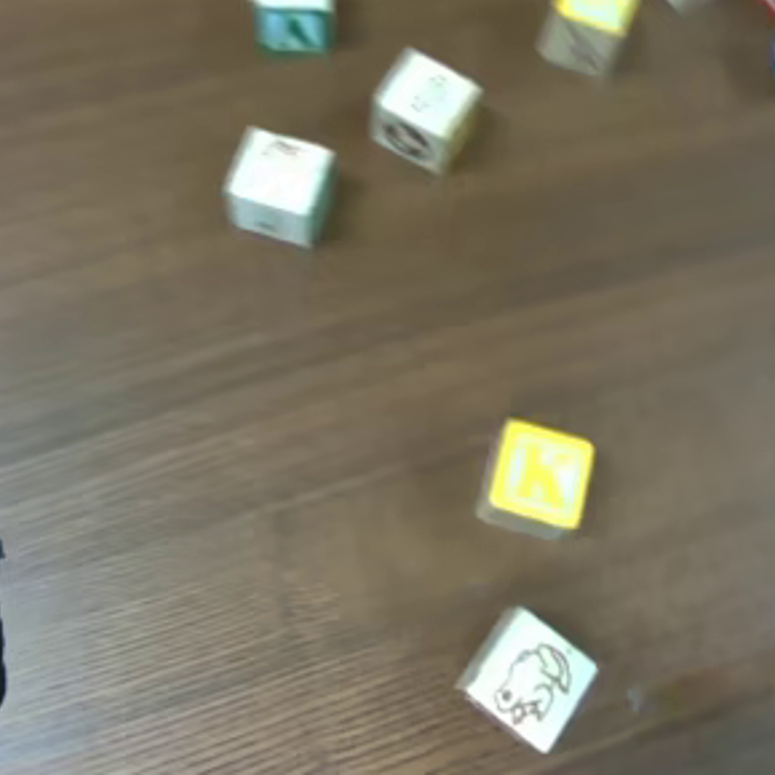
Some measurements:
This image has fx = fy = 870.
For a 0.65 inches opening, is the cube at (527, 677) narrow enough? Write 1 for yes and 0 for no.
0

